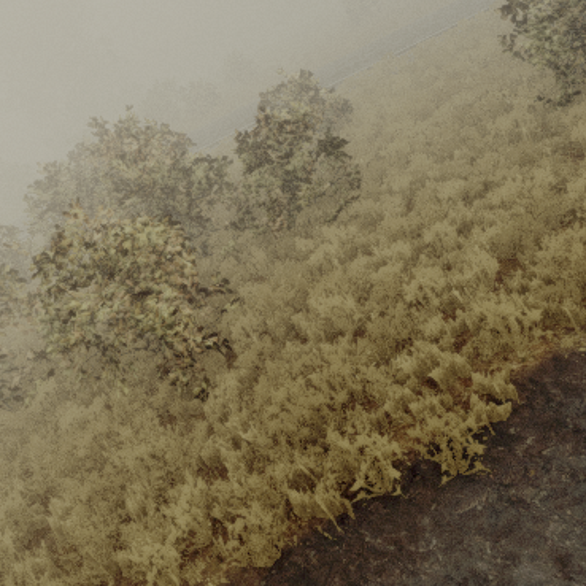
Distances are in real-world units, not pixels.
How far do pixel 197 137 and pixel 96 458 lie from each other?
21.3 m

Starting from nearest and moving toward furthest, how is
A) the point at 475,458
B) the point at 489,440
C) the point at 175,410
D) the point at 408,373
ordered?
the point at 475,458, the point at 489,440, the point at 408,373, the point at 175,410

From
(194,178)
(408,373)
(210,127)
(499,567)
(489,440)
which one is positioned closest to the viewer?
(499,567)

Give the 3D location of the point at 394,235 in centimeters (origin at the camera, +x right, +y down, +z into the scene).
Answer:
(165, -103, 873)

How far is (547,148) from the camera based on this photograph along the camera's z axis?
28.4ft

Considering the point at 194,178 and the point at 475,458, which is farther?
the point at 194,178

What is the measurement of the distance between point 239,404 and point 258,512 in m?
2.15

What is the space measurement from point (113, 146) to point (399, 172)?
6743 mm

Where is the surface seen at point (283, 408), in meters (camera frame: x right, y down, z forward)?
(-0.16, 1.31, 6.34)

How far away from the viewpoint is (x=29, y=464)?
745cm

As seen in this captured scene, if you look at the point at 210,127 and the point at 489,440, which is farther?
the point at 210,127

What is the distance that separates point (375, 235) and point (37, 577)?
21.6 ft

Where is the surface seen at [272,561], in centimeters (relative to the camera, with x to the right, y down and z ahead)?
(-24, 238, 511)

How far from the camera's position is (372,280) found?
767 cm

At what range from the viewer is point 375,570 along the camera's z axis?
15.6 feet

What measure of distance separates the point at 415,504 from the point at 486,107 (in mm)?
8948

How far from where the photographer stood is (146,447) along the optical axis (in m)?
6.33

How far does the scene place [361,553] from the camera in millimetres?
4916

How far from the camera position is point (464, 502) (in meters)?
4.96

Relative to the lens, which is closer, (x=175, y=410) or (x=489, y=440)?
(x=489, y=440)

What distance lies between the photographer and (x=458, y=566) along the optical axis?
4.59 m

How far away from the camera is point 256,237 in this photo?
33.6 ft
